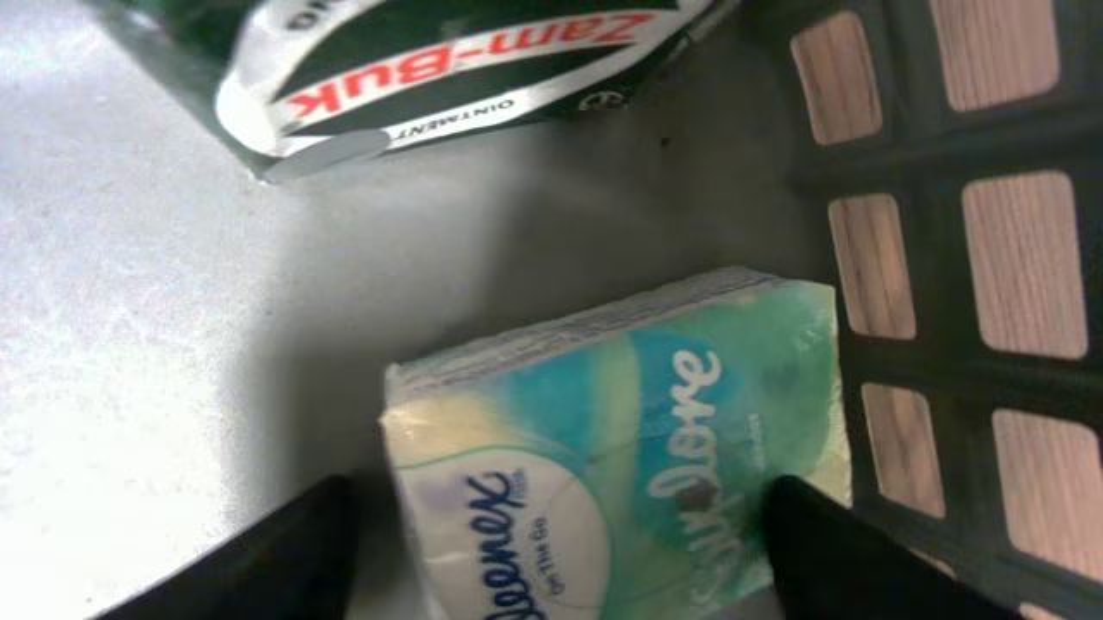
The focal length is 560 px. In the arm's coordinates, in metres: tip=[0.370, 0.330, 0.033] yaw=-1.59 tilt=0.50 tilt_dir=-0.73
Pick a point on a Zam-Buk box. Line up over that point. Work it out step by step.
Zam-Buk box: pixel (466, 78)
Spot straight below the gripper: (550, 508)
Error right in the picture ≈ -0.017 m
Error up in the picture ≈ 0.065 m
Picture right, in the arm's axes = (cos(yaw), sin(yaw)) = (cos(-1.59), sin(-1.59)) = (-0.019, -1.000)
Picture up, in the arm's axes = (-sin(yaw), cos(yaw)) = (1.000, -0.019)
Move = error right · picture right + error up · picture up = -0.017 · (-0.019, -1.000) + 0.065 · (1.000, -0.019) = (0.065, 0.016) m
New position = tip + move = (0.370, 0.330) + (0.065, 0.016) = (0.435, 0.346) m
Length of the move = √(0.065² + 0.016²) = 0.067 m
Lined up already (within 0.02 m)? 0.067 ≥ 0.02, so no
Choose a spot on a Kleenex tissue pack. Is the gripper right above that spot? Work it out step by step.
Kleenex tissue pack: pixel (623, 450)
Spot straight below the gripper: (550, 508)
Error right in the picture ≈ 0.006 m
Error up in the picture ≈ 0.015 m
Picture right, in the arm's axes = (cos(yaw), sin(yaw)) = (cos(-1.59), sin(-1.59)) = (-0.019, -1.000)
Picture up, in the arm's axes = (-sin(yaw), cos(yaw)) = (1.000, -0.019)
Move = error right · picture right + error up · picture up = 0.006 · (-0.019, -1.000) + 0.015 · (1.000, -0.019) = (0.015, -0.006) m
New position = tip + move = (0.370, 0.330) + (0.015, -0.006) = (0.385, 0.324) m
Length of the move = √(0.015² + (-0.006)²) = 0.016 m
Lined up (within 0.02 m)? 0.016 < 0.02, so yes
